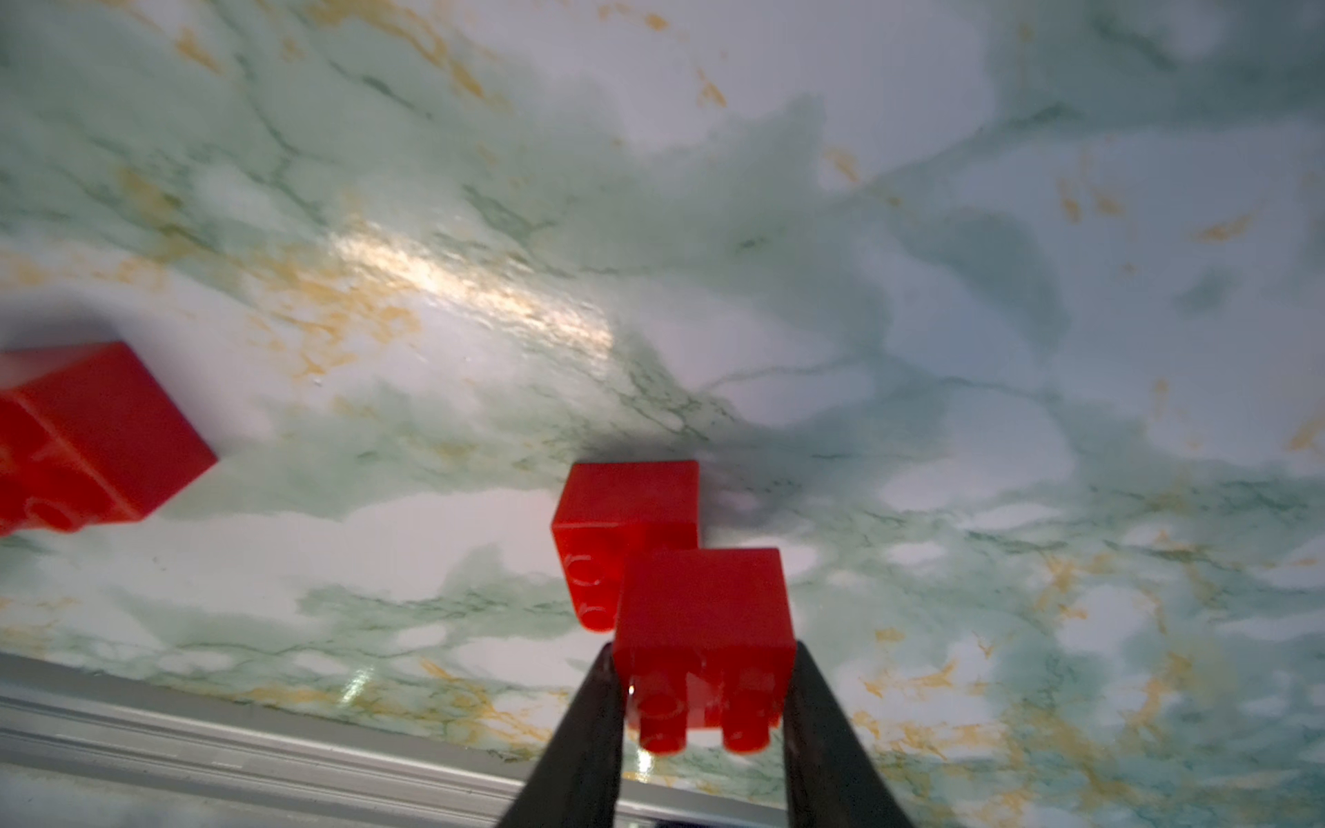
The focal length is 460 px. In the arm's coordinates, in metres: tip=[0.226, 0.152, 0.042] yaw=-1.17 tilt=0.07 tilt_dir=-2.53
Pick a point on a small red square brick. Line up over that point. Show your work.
Small red square brick: pixel (703, 610)
Spot straight below the gripper: (691, 669)
Error right in the picture ≈ 0.002 m
Error up in the picture ≈ 0.019 m
Picture right, in the arm's axes = (cos(yaw), sin(yaw)) = (cos(-1.17), sin(-1.17)) = (0.390, -0.921)
Picture up, in the arm's axes = (-sin(yaw), cos(yaw)) = (0.921, 0.390)
Move = error right × picture right + error up × picture up = 0.002 × (0.390, -0.921) + 0.019 × (0.921, 0.390) = (0.018, 0.006) m
Target = tip + move = (0.226, 0.152) + (0.018, 0.006) = (0.244, 0.158) m
Distance to move = √(0.018² + 0.006²) = 0.019 m
Already lined up (within 0.02 m)? 0.019 < 0.02, so yes
